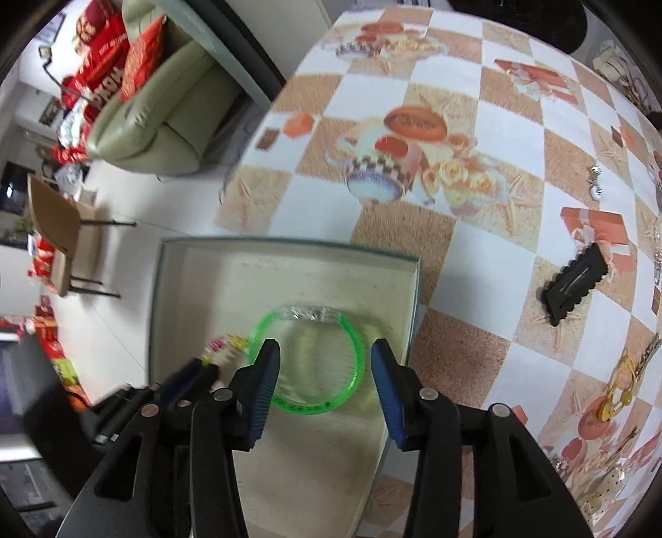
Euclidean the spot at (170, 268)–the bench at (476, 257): 252 mm
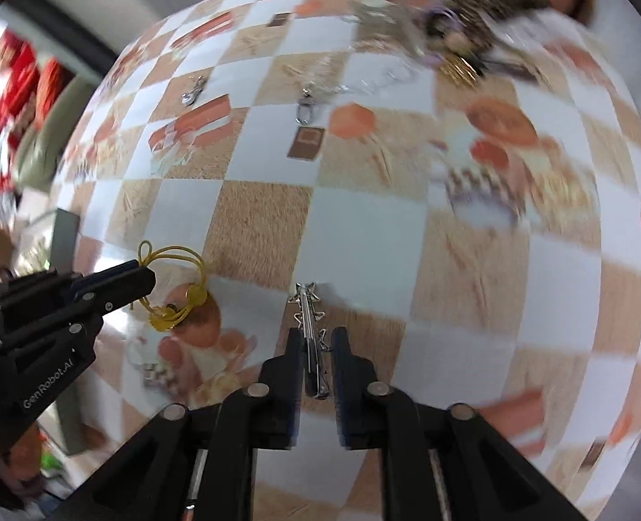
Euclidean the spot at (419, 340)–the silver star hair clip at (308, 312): 60 mm
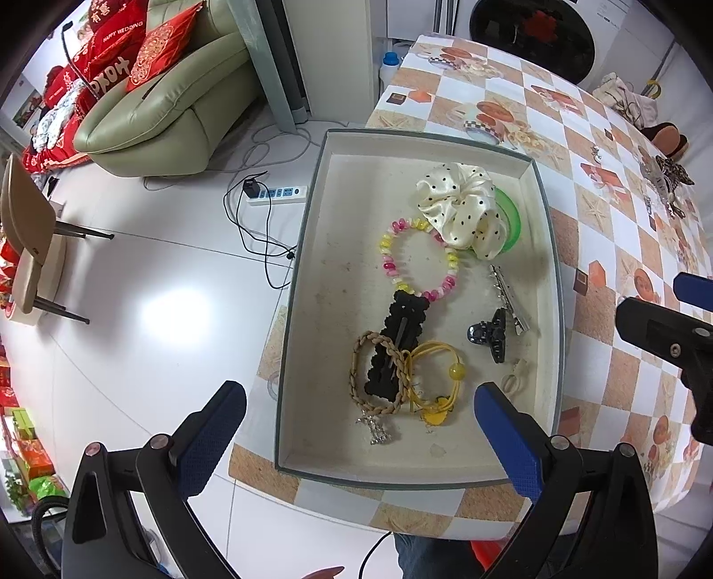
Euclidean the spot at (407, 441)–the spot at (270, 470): 84 mm
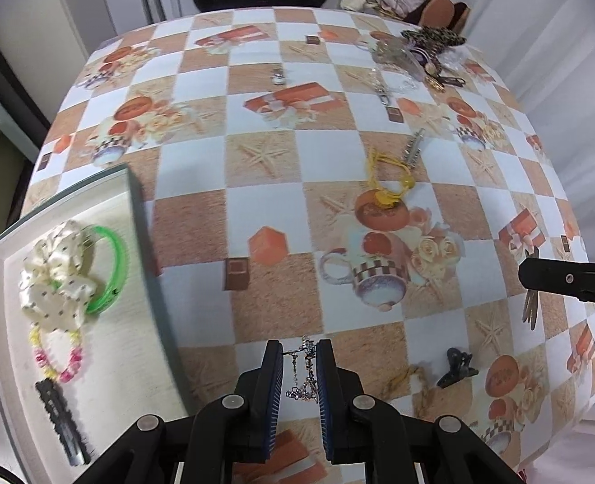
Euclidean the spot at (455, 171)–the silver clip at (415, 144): 56 mm
